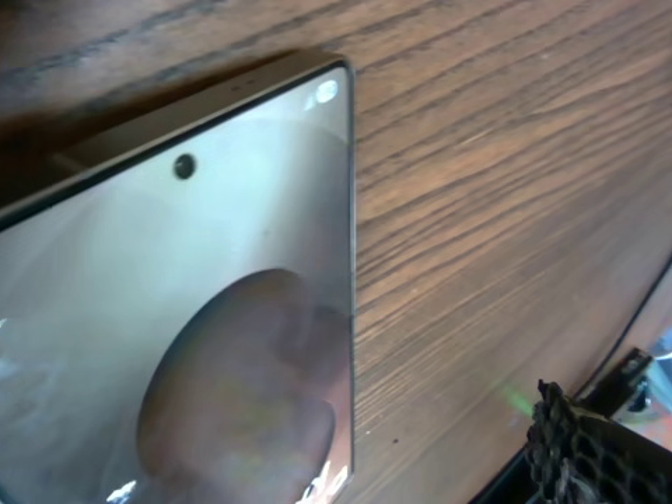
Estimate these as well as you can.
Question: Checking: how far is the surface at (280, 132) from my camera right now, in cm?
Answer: About 7.5cm

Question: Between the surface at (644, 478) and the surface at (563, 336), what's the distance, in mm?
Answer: About 254mm

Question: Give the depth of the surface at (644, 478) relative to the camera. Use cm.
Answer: About 6.5cm

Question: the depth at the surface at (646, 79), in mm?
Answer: About 177mm

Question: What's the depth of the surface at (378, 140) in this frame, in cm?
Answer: About 10.8cm

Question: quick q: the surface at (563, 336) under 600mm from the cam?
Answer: Yes

